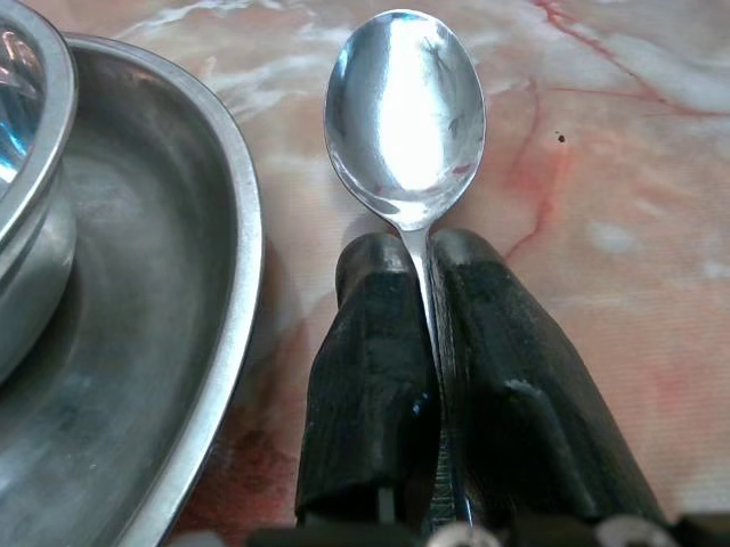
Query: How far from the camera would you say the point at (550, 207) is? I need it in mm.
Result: 128mm
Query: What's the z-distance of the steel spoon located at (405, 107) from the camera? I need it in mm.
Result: 113mm
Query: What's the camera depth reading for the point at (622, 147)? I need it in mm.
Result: 142mm
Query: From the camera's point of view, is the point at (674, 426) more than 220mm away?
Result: No
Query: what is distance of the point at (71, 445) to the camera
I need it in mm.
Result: 97mm
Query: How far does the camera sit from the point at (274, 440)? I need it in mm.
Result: 91mm
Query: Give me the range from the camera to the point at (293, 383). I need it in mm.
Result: 99mm
